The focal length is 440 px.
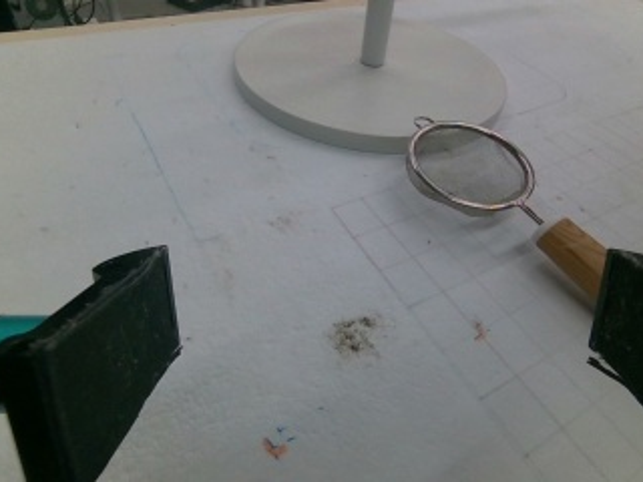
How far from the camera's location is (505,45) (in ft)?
1.346

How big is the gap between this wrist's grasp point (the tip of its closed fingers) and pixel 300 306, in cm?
8.5

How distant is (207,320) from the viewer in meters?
0.184

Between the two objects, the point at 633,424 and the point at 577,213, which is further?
the point at 577,213

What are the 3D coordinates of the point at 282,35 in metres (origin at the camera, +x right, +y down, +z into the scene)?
(-0.032, -0.170, 0.361)

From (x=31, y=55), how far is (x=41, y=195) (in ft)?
0.548

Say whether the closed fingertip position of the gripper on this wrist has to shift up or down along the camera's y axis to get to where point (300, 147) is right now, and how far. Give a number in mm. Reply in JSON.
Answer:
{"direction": "up", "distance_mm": 65}

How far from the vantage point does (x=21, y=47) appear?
33.4 cm

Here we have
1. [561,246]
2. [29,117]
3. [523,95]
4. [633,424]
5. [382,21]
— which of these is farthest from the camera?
[523,95]

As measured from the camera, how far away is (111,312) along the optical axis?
69mm

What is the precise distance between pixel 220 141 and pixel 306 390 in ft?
0.551

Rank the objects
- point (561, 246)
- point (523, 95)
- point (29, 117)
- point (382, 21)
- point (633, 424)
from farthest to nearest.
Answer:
point (523, 95), point (382, 21), point (29, 117), point (561, 246), point (633, 424)

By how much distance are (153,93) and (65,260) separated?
0.150m

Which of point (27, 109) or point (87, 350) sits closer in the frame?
point (87, 350)

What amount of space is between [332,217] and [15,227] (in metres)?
0.152

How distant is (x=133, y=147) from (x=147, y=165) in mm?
20

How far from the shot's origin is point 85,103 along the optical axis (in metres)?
0.289

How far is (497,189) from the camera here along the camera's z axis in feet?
0.844

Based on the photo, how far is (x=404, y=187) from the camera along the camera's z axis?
0.252 metres

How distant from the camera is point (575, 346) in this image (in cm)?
18.6

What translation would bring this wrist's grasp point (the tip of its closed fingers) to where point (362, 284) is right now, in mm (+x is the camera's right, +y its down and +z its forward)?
(5, 13, 89)

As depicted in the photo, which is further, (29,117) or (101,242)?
(29,117)

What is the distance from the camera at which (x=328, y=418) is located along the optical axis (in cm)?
15.9

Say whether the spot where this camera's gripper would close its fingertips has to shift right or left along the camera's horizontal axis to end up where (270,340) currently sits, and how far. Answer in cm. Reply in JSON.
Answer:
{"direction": "left", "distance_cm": 3.5}

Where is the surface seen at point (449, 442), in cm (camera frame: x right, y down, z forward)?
(4.6, 7.3, 15.5)

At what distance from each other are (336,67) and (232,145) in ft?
0.373

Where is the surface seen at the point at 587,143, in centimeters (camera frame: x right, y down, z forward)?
(19.0, -7.0, 30.1)
